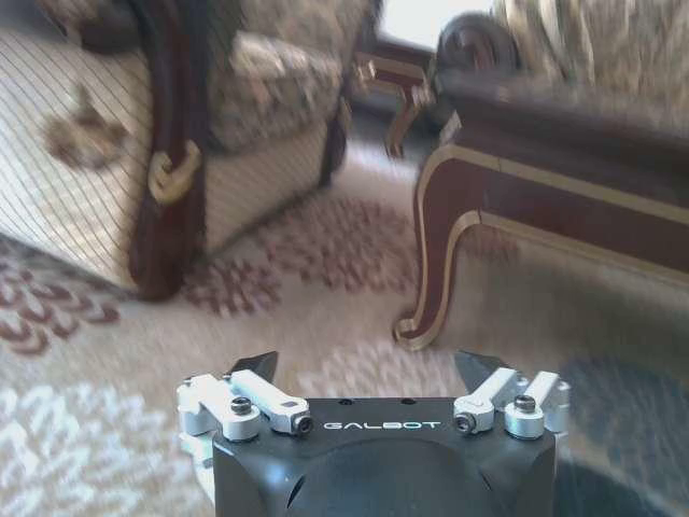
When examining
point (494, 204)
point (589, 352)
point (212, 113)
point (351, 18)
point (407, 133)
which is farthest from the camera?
point (407, 133)

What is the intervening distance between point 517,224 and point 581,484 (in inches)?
15.92

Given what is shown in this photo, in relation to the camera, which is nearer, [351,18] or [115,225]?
[115,225]

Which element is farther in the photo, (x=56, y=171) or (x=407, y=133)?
(x=407, y=133)

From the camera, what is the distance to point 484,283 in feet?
3.619

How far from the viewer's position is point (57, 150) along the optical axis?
19.45 inches

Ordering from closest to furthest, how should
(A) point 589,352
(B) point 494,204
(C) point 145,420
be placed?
1. (C) point 145,420
2. (B) point 494,204
3. (A) point 589,352

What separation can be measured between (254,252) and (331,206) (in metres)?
0.398

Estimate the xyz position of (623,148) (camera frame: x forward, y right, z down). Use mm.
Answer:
(552, 366, -154)

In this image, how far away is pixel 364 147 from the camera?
2.021m

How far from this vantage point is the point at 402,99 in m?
1.799

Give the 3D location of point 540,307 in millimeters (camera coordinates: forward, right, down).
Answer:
(1052, 486, 106)

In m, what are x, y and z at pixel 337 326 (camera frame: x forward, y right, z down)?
(0.853, -0.017, 0.124)

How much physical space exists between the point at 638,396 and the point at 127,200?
3.305ft

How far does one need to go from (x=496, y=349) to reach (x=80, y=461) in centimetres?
74.1

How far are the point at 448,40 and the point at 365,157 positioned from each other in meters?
0.563

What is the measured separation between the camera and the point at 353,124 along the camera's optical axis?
2392mm

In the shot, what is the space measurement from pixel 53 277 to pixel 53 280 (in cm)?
1.2

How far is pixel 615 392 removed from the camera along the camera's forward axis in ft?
2.707

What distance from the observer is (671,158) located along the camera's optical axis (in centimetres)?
53.6

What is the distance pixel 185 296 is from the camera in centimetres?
84.4

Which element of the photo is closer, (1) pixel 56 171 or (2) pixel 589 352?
(1) pixel 56 171

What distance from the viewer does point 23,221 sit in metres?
0.737
